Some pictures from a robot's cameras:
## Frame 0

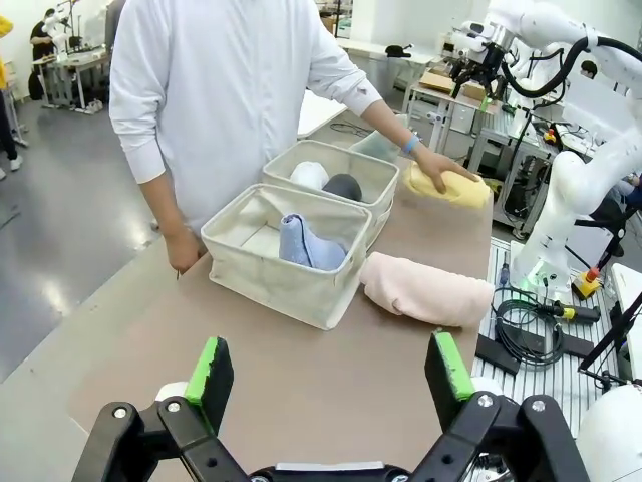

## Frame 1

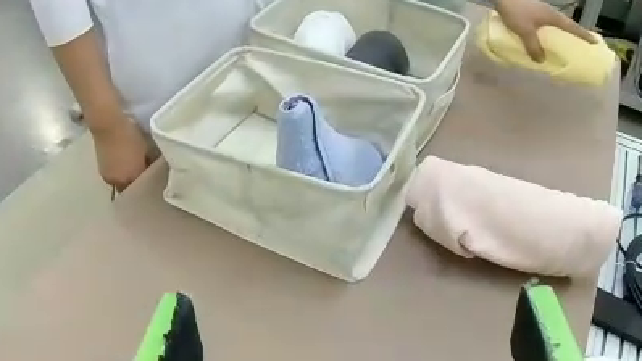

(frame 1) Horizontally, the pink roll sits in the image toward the right.
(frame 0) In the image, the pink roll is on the right.
